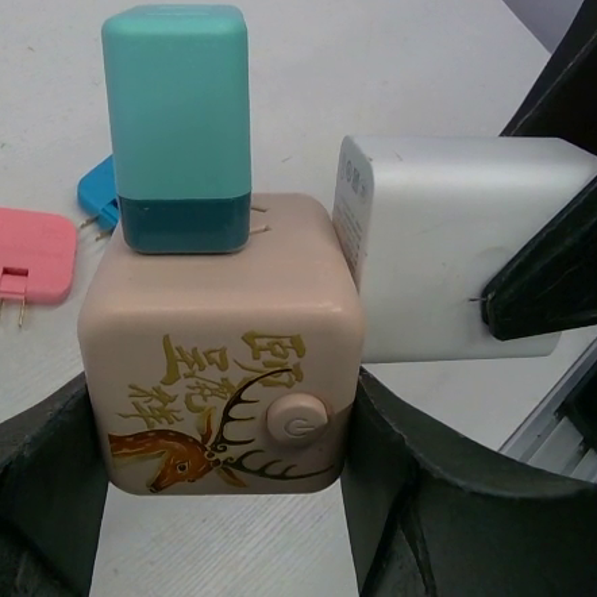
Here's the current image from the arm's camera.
Which is horizontally closer to the image's left edge, the blue plug near [96, 188] or the beige cube socket?
the blue plug
Someone named the side of the pink plug near [15, 255] that the beige cube socket is on and got it wrong. Which side did they name, left or right?
left
Applying a synthetic depth-of-field filter focused right near the lens, which would lose more detail, the beige cube socket or the blue plug near [96, 188]?
the blue plug
If this image were a map with north pointing up, which of the beige cube socket or the pink plug near [15, 255] would lie further north?
the pink plug
With y measured downward from the top of the image, whose center has the lower y number, the pink plug near [15, 255] or the teal plug near [174, 57]?
the teal plug
If you set aside whichever of the pink plug near [15, 255] and the teal plug near [174, 57] is farther from the camera, is the pink plug near [15, 255] what remains?
no
